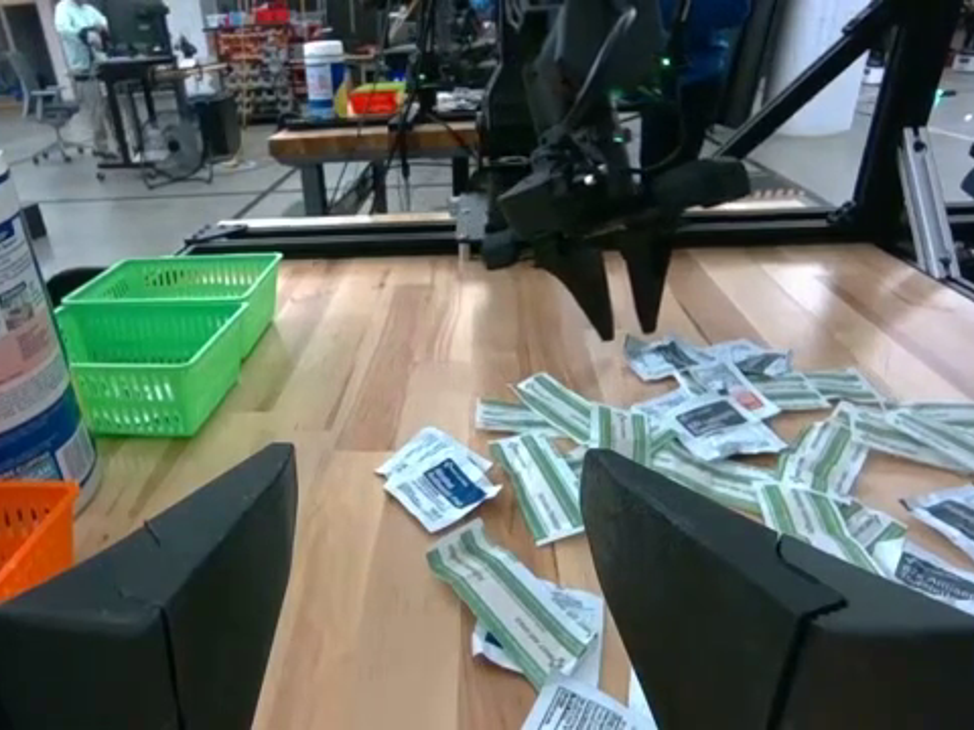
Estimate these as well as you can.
**Question:** What's the z-distance of the green bin @ (136, 394) from the camera, in inches?
**Answer:** 16.5

**Question:** What planar nudge makes the fingers point straight at the green-and-white strip @ (483, 574), in inches?
**Answer:** 1.3 right, 5.4 down

**Question:** What's the range from the camera to the green-and-white strip @ (483, 574), in inches?
**Answer:** 12.1

**Question:** left or right of the jaws: the green bin @ (136, 394)
**Answer:** left

